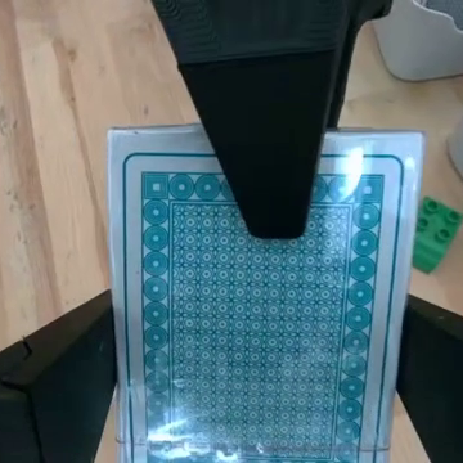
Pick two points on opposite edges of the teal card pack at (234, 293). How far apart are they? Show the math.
True size ≈ 6.3 cm
Edge pixels: (113, 293), (407, 293)
Size in the image = 407 - 113 = 294 px
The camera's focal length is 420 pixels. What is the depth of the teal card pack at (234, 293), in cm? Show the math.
Distance = focal length * true size / size in the image = 420 * 6.3 / 294 = 9.0 cm
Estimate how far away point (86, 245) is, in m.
0.346
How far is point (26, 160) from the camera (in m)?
0.384
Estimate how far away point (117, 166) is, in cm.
8.5
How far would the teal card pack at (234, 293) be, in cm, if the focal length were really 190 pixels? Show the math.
Distance = focal length * true size / size in the image = 190 * 6.3 / 294 = 4.1 cm
